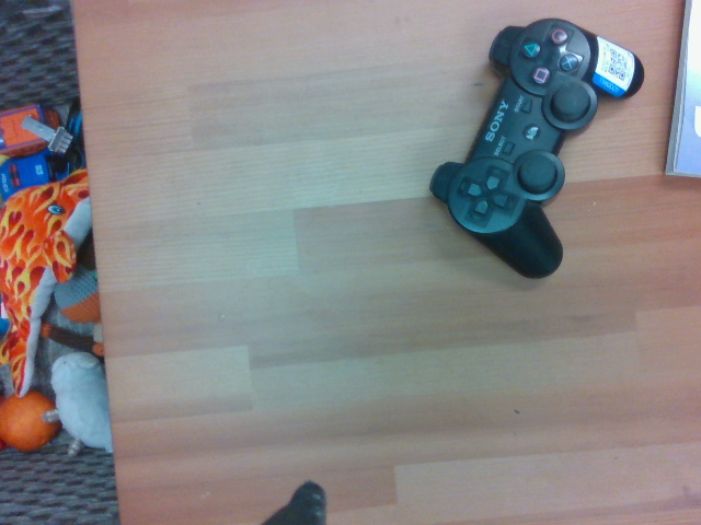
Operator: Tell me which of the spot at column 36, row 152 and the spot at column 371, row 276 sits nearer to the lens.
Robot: the spot at column 371, row 276
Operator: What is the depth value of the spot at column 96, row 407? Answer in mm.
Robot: 957 millimetres
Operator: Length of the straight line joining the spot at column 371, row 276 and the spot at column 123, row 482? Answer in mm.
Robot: 211 millimetres
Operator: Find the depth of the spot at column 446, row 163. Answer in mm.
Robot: 409 millimetres
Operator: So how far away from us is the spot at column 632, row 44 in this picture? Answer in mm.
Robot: 429 millimetres
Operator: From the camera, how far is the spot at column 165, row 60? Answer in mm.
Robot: 438 millimetres
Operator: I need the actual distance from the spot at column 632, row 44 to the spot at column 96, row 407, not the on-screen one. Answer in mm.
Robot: 836 millimetres
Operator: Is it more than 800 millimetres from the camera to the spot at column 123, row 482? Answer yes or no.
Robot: no
